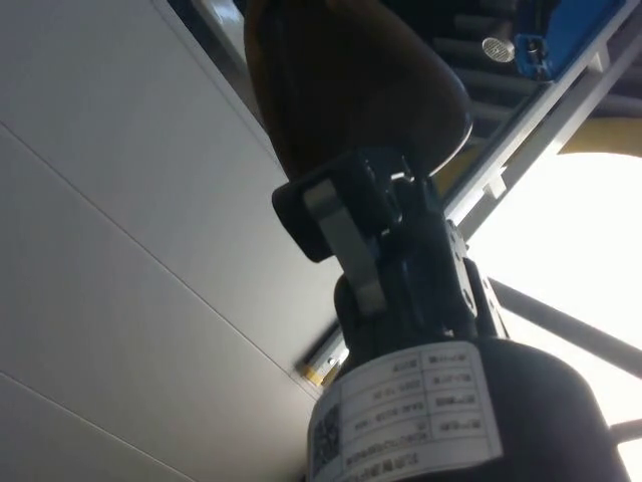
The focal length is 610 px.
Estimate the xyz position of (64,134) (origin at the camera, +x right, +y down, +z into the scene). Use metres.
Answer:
(-0.510, -0.233, 1.216)

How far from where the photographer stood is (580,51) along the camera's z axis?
2079mm

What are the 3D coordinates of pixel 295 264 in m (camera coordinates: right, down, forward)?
(-0.079, 0.037, 1.753)

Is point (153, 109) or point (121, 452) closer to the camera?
point (153, 109)

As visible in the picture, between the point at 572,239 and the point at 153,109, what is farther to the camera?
the point at 572,239

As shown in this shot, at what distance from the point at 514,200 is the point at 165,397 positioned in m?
1.403

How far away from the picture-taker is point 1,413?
4.435 ft

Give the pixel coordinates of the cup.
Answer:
(350, 90)

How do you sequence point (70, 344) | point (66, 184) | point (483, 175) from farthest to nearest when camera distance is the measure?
1. point (483, 175)
2. point (70, 344)
3. point (66, 184)

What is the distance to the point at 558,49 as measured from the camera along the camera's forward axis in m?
2.018

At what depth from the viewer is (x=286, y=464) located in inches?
80.65

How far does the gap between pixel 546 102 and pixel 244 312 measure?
49.98 inches

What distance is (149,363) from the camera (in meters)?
1.547

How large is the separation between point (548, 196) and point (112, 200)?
5.169 ft

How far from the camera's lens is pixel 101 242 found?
4.430 ft

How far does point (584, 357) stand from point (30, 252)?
1.576 metres

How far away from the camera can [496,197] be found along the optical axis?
2.227 m

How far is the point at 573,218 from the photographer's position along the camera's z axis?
214.3 centimetres
